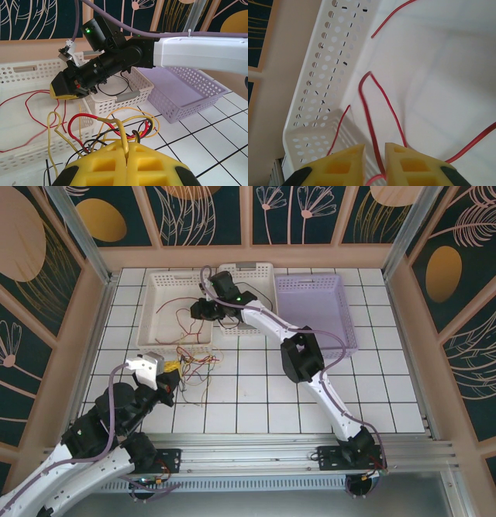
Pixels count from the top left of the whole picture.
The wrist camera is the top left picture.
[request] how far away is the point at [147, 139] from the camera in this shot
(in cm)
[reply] approx. 43.0 centimeters
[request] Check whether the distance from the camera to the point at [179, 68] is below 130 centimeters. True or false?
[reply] true
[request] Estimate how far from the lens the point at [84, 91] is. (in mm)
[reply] approx. 366 millimeters
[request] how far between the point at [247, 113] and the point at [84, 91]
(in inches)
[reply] approx. 24.5 inches
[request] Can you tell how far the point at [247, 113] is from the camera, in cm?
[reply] approx. 58.9 centimeters
